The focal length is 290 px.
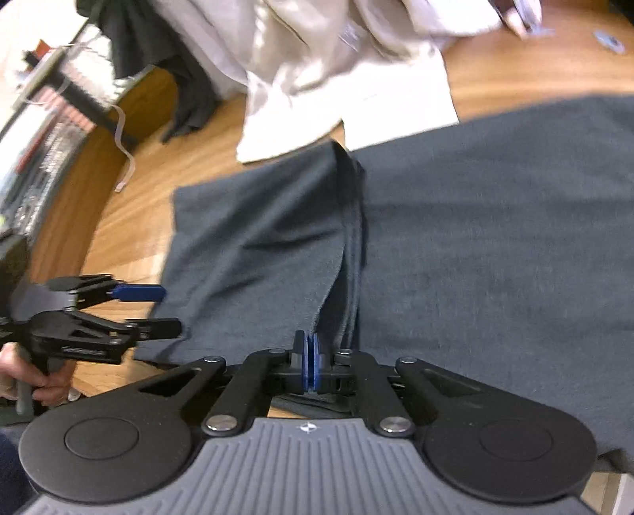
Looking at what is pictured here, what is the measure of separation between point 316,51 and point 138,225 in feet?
1.191

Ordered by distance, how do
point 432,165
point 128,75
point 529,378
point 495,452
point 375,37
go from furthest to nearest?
1. point 128,75
2. point 375,37
3. point 432,165
4. point 529,378
5. point 495,452

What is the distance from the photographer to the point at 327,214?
22.6cm

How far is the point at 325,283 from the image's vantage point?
8.18 inches

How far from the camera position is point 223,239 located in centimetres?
26.6

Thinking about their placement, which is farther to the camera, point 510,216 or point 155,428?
point 510,216

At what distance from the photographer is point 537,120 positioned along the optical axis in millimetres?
173

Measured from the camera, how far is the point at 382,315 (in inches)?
7.24

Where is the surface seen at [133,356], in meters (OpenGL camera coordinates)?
(-0.196, -0.096, -0.288)

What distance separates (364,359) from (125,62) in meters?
0.534

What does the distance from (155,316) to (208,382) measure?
0.251 meters

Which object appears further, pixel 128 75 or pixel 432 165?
pixel 128 75

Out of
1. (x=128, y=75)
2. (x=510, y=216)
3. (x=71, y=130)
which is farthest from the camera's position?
(x=71, y=130)

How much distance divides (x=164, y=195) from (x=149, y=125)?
303 mm

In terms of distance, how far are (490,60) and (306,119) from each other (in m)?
0.243

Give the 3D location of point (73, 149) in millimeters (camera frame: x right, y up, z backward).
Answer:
(-543, 283, -493)

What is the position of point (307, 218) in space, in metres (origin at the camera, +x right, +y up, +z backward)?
(0.000, 0.041, -0.228)

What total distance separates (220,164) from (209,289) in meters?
0.199

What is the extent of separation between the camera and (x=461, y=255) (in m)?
0.176

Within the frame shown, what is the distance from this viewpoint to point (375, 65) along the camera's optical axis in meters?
0.300

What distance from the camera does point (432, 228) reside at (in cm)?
19.3

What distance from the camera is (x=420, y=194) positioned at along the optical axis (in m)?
0.206

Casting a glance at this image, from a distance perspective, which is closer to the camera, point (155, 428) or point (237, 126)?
point (155, 428)
